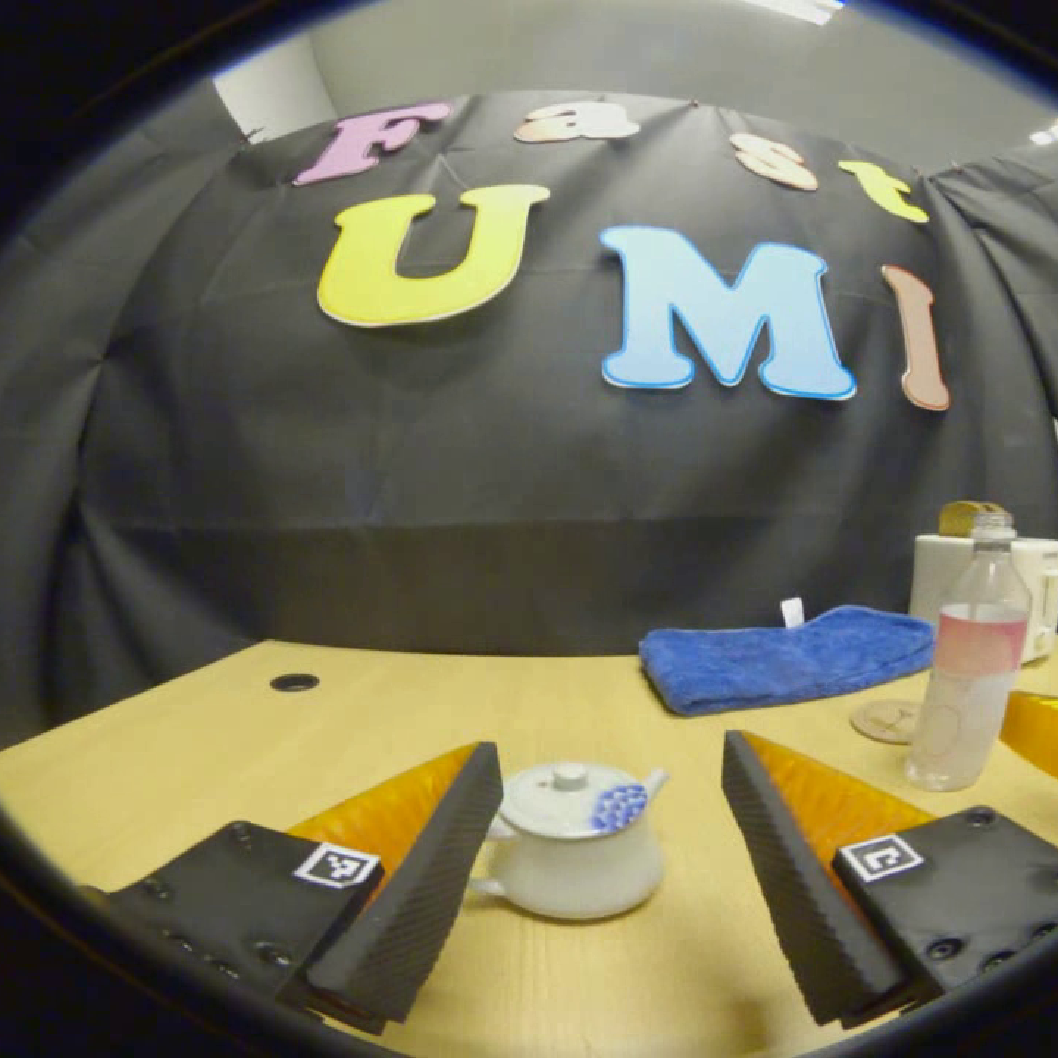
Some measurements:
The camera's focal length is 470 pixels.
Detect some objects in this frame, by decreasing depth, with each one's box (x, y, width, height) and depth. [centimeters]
brown letter I: [880, 266, 69, 145]; 64.1 cm
blue letter M: [600, 226, 257, 174]; 59.8 cm
yellow letter U: [317, 185, 233, 143]; 52.8 cm
blue towel: [639, 605, 296, 111]; 49.8 cm
round wooden coaster: [851, 701, 66, 43]; 34.1 cm
clear plastic bottle: [905, 513, 127, 278]; 20.8 cm
white ceramic teapot: [469, 763, 198, 157]; 14.9 cm

